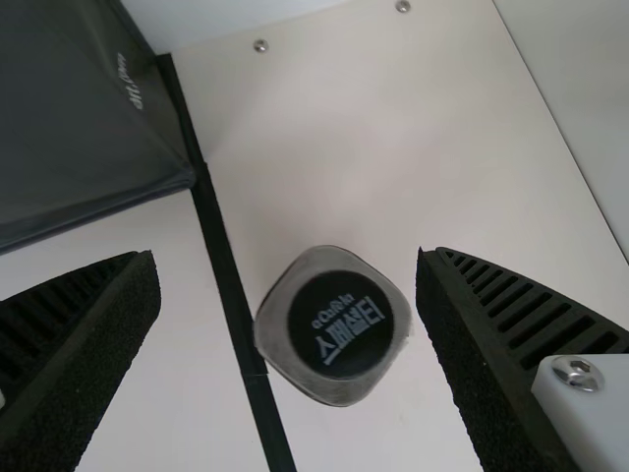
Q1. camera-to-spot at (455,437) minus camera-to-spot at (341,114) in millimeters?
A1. Around -57 mm

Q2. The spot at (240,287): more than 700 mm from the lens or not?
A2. No

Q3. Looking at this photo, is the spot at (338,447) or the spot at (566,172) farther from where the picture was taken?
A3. The spot at (566,172)

